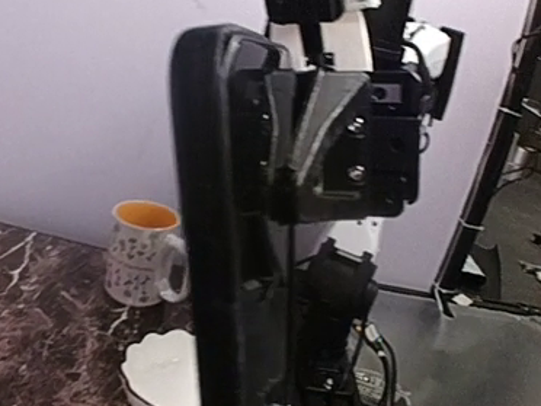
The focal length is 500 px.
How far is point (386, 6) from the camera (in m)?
0.274
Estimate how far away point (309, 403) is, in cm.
53.9
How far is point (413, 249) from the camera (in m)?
0.846
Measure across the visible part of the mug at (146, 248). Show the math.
True size ~ 13.8 cm
Opposite edges: (146, 201), (146, 306)
Size in the image = 306 - 201 = 105 px
